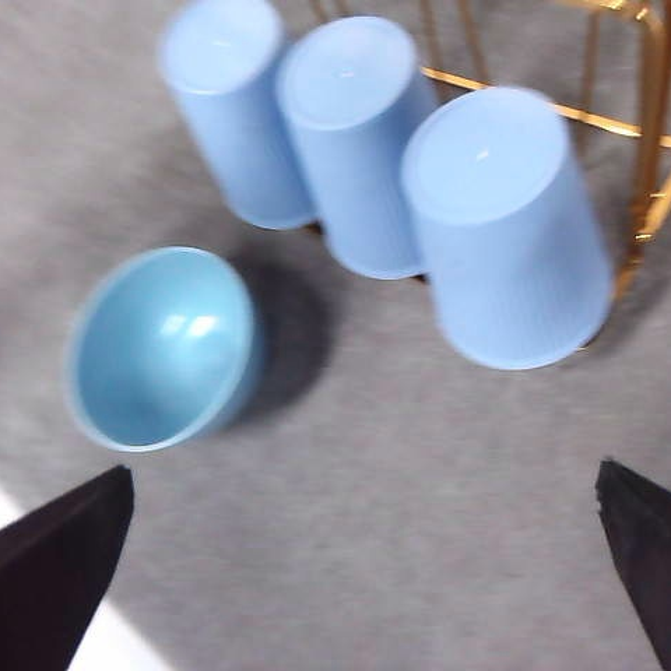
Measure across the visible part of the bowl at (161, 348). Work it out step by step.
Actual span ~ 12.0 cm
Edge pixels: (67, 379), (258, 316)
Span in the image = sqrt((258 - 67)**2 + (379 - 316)**2) = 201 px
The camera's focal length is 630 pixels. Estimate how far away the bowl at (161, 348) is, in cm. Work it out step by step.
Depth = focal length * actual span / span in the image = 630 * 12.0 / 201 = 37.6 cm
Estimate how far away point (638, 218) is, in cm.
29.4
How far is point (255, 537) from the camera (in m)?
0.36
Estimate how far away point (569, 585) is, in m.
0.30
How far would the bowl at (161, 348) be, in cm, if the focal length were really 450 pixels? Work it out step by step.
Depth = focal length * actual span / span in the image = 450 * 12.0 / 201 = 26.9 cm
